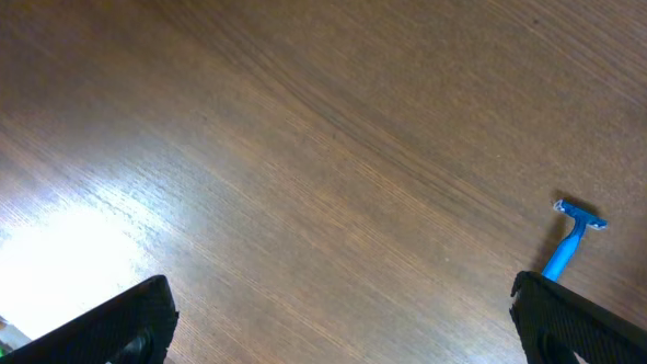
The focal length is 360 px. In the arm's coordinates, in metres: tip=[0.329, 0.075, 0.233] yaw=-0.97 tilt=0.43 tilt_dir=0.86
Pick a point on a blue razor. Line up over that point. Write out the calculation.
Blue razor: pixel (586, 220)
Spot straight below the gripper: (377, 193)
Gap right in the image ≈ 0.183 m
Gap up in the image ≈ -0.020 m
Image right, in the arm's axes = (cos(yaw), sin(yaw)) = (cos(-0.97), sin(-0.97)) = (0.565, -0.825)
Image up, in the arm's axes = (-sin(yaw), cos(yaw)) = (0.825, 0.565)
Move = gap right · image right + gap up · image up = 0.183 · (0.565, -0.825) + (-0.020) · (0.825, 0.565) = (0.087, -0.162) m
New position = tip + move = (0.329, 0.075) + (0.087, -0.162) = (0.416, -0.087) m
Length of the move = √(0.087² + (-0.162)²) = 0.184 m
Lined up already (within 0.02 m)? 0.184 ≥ 0.02, so no
